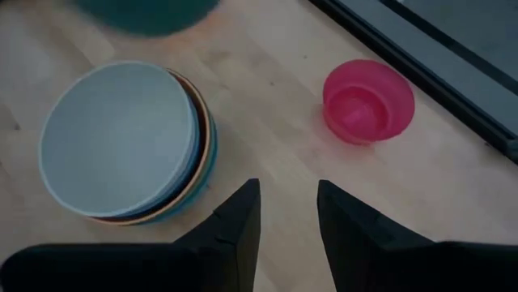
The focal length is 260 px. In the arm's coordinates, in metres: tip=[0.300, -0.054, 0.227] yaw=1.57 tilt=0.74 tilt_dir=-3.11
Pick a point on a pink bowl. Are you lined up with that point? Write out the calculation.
Pink bowl: pixel (369, 105)
Where the gripper would land if lowered straight down: (275, 233)
Gap right in the picture ≈ 0.141 m
Gap up in the picture ≈ 0.175 m
Picture right, in the arm's axes = (cos(yaw), sin(yaw)) = (cos(1.57), sin(1.57)) = (0.001, 1.000)
Picture up, in the arm's axes = (-sin(yaw), cos(yaw)) = (-1.000, 0.001)
Move = gap right × picture right + gap up × picture up = 0.141 × (0.001, 1.000) + 0.175 × (-1.000, 0.001) = (-0.175, 0.141) m
Target = tip + move = (0.300, -0.054) + (-0.175, 0.141) = (0.125, 0.087) m
Length of the move = √((-0.175)² + 0.141²) = 0.225 m
Lined up (within 0.02 m)? 0.225 ≥ 0.02, so no
